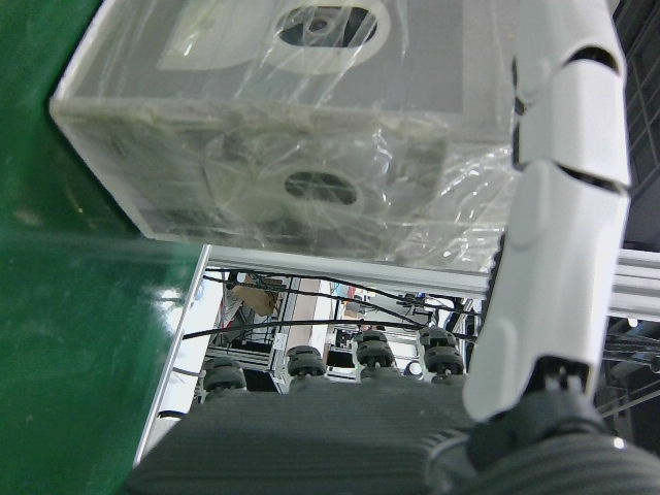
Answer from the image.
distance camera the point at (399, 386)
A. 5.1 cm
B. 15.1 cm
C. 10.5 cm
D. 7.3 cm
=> C
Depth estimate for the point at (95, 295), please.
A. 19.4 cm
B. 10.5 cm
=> A
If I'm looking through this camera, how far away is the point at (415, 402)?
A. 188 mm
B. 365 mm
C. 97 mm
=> C
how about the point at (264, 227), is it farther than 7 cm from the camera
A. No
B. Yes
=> B
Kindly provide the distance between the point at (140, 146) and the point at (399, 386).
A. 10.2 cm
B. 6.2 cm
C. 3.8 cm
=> A
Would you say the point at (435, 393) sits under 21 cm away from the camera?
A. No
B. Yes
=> B
